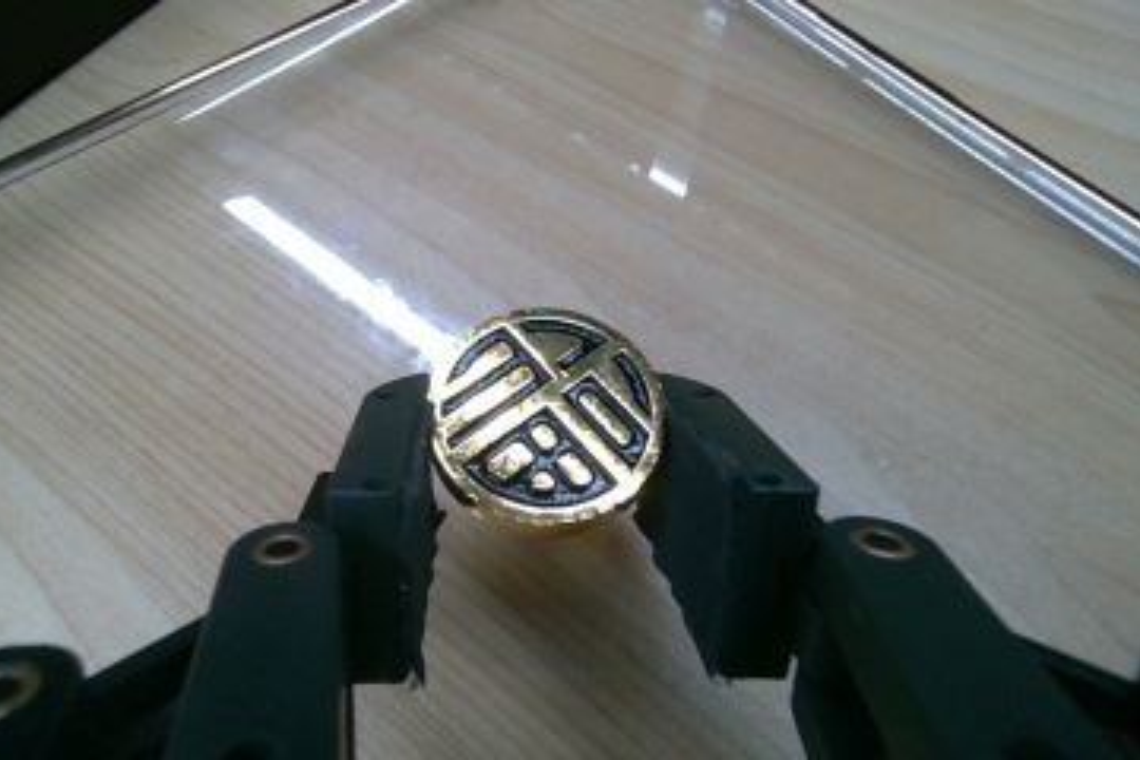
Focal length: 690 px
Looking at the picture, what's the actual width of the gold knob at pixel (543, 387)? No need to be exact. Approx. 28 mm.
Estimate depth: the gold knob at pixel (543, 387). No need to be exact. Approx. 86 mm.
